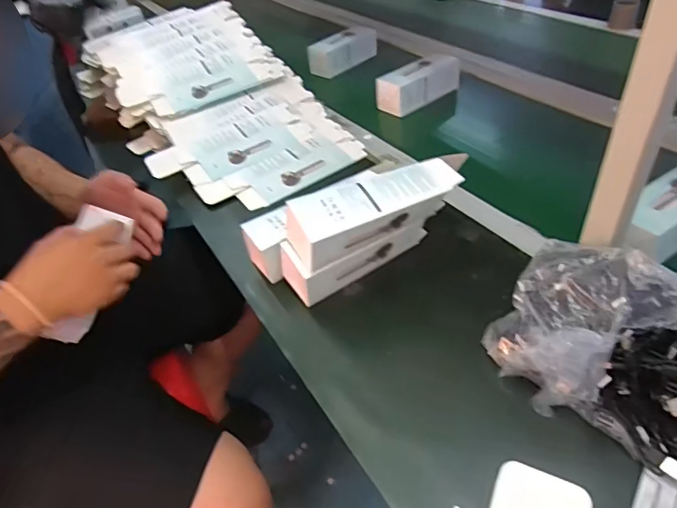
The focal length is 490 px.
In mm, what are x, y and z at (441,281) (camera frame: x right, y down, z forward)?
(121, 33, 578)

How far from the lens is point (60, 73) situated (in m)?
1.612

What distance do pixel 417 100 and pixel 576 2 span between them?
1179 mm

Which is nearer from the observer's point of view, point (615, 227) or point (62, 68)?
point (615, 227)

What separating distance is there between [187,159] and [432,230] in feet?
1.417

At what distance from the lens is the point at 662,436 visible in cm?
38.7

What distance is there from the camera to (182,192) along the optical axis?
0.784 meters

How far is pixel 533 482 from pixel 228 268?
17.02 inches

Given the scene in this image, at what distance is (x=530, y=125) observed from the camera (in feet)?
3.190

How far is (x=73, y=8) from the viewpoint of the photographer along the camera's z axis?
0.465m

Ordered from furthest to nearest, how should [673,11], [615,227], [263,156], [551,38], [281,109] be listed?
[551,38], [281,109], [263,156], [615,227], [673,11]

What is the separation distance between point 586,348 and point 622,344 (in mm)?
65

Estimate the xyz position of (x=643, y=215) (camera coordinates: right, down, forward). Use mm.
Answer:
(333, -42, 537)

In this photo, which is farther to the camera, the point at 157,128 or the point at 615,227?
the point at 157,128

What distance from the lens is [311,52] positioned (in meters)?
1.081

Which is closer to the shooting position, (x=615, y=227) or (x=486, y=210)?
(x=615, y=227)

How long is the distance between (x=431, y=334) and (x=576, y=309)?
0.499 feet

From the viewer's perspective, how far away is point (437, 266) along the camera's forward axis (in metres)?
0.595

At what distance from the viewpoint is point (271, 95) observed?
913 mm

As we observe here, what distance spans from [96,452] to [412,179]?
1.668 feet

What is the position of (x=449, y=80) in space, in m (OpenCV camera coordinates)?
(0.215, -0.337, 0.952)

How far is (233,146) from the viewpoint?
0.831 meters

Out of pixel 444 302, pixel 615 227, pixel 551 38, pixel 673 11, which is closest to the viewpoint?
pixel 673 11
